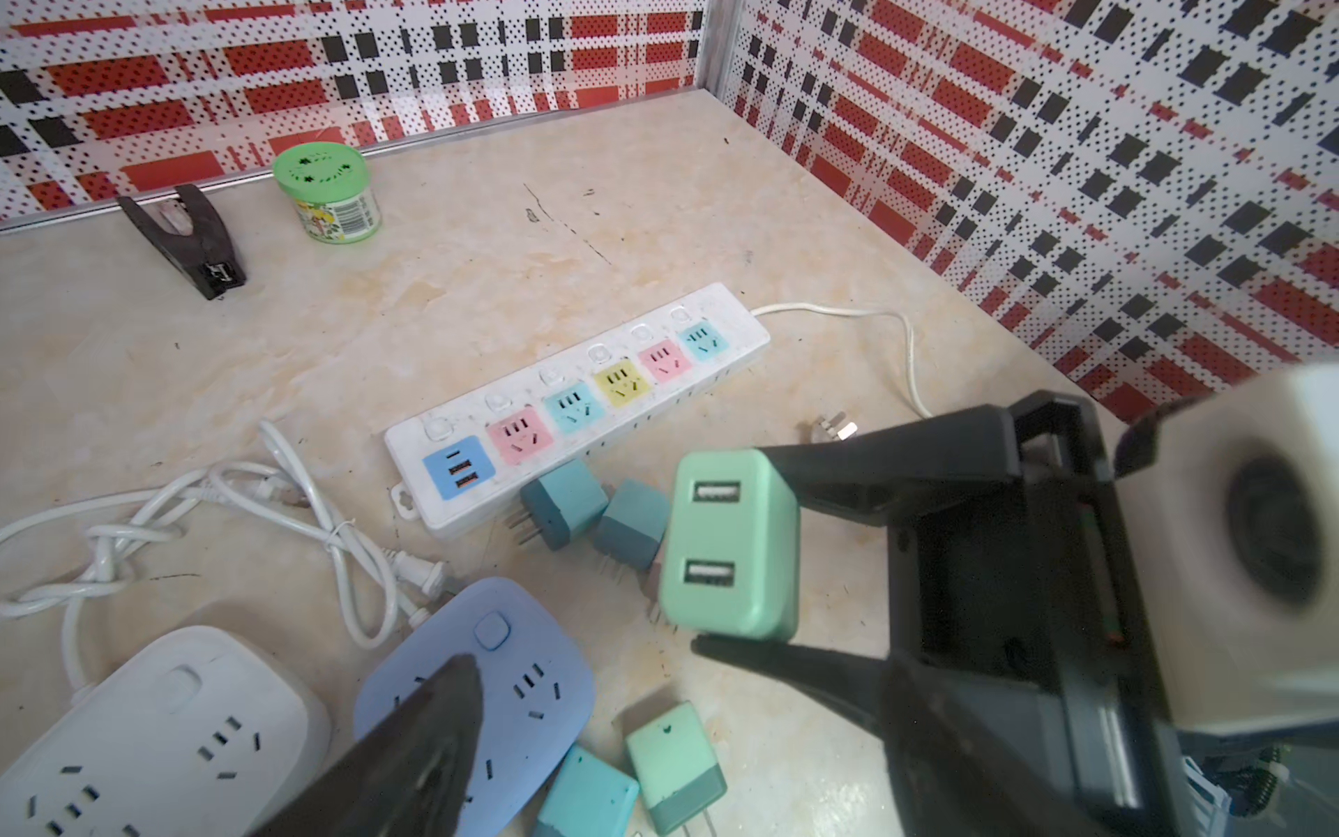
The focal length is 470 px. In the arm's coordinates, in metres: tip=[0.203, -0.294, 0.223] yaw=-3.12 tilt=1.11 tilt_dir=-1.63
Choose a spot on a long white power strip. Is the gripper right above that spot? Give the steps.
Long white power strip: at (551, 377)
Where the gripper would land: (610, 753)
Error right in the picture: about -0.064 m
Error up in the picture: about 0.215 m
Picture right, in the arm's axes = (cos(yaw), sin(yaw)) = (cos(-3.12), sin(-3.12)) = (-1.000, -0.022)
Picture up, in the arm's axes = (-sin(yaw), cos(yaw)) = (0.022, -1.000)
Move = error right * picture right + error up * picture up = -0.064 * (-1.000, -0.022) + 0.215 * (0.022, -1.000) = (0.069, -0.214) m
Target = tip + move = (0.203, -0.294) + (0.069, -0.214) = (0.272, -0.508) m
Length of the move = sqrt(0.069^2 + (-0.214)^2) = 0.225 m
Lined up (within 0.02 m)? 0.225 >= 0.02, so no
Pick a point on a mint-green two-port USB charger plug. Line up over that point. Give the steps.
Mint-green two-port USB charger plug: at (731, 543)
Where the gripper would land: (610, 753)
Error right in the picture: about 0.012 m
Error up in the picture: about 0.027 m
Picture right, in the arm's axes = (cos(yaw), sin(yaw)) = (cos(-3.12), sin(-3.12)) = (-1.000, -0.022)
Picture up, in the arm's axes = (-sin(yaw), cos(yaw)) = (0.022, -1.000)
Move = error right * picture right + error up * picture up = 0.012 * (-1.000, -0.022) + 0.027 * (0.022, -1.000) = (-0.011, -0.027) m
Target = tip + move = (0.203, -0.294) + (-0.011, -0.027) = (0.192, -0.321) m
Length of the move = sqrt((-0.011)^2 + (-0.027)^2) = 0.029 m
Lined up before moving (within 0.02 m)? 0.029 >= 0.02, so no
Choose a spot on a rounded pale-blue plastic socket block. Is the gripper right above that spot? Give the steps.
Rounded pale-blue plastic socket block: at (508, 674)
Where the gripper would land: (610, 753)
Error right in the picture: about -0.058 m
Error up in the picture: about 0.031 m
Picture right, in the arm's axes = (cos(yaw), sin(yaw)) = (cos(-3.12), sin(-3.12)) = (-1.000, -0.022)
Picture up, in the arm's axes = (-sin(yaw), cos(yaw)) = (0.022, -1.000)
Move = error right * picture right + error up * picture up = -0.058 * (-1.000, -0.022) + 0.031 * (0.022, -1.000) = (0.059, -0.030) m
Target = tip + move = (0.203, -0.294) + (0.059, -0.030) = (0.262, -0.324) m
Length of the move = sqrt(0.059^2 + (-0.030)^2) = 0.066 m
Lined up (within 0.02 m)? 0.066 >= 0.02, so no
